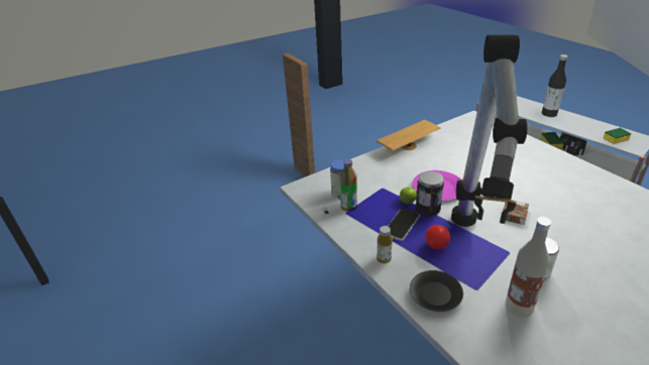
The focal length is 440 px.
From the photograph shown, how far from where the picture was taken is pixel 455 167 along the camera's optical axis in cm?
174.1

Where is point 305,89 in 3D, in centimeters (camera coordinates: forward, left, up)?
(259.0, 10.6, 54.9)

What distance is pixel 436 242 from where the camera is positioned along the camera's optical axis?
1.331m

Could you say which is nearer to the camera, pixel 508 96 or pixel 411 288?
pixel 508 96

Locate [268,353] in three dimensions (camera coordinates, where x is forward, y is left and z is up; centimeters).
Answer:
(193.6, 23.2, -73.2)

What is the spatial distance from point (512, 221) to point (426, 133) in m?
0.559

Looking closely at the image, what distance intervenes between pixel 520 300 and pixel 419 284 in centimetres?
27.0

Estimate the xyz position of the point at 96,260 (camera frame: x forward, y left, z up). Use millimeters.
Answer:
(2473, 1213, -417)

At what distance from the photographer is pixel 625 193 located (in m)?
1.548

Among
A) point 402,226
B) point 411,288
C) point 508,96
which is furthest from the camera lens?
point 402,226

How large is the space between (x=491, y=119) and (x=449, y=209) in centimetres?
45.5

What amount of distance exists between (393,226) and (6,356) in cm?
178.7

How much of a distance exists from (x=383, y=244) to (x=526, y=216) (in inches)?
20.63

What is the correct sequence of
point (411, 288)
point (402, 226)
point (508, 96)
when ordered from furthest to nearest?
point (402, 226), point (411, 288), point (508, 96)

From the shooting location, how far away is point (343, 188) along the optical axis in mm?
1498

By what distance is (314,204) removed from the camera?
5.242 feet

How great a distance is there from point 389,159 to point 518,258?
0.819 metres

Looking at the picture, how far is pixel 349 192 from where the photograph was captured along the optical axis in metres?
1.500

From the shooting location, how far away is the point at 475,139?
1.225 meters

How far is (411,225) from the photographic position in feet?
4.786

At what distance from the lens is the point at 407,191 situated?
1.536 meters

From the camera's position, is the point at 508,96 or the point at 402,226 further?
the point at 402,226
